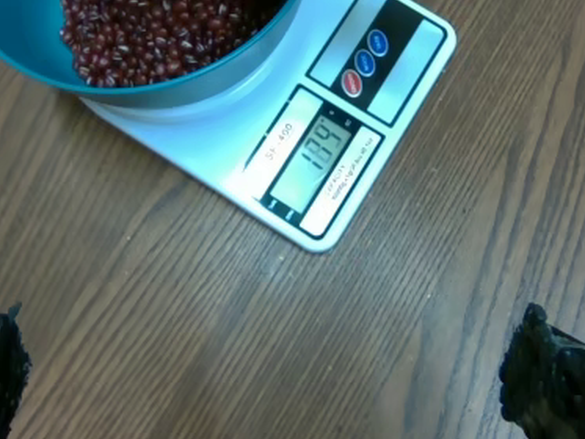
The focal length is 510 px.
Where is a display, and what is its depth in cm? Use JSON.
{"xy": [327, 138], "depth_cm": 27.6}
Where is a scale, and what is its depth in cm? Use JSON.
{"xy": [284, 141], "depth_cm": 27.7}
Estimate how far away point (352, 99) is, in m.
0.28
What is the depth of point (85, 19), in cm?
26.9
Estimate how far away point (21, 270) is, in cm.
29.1
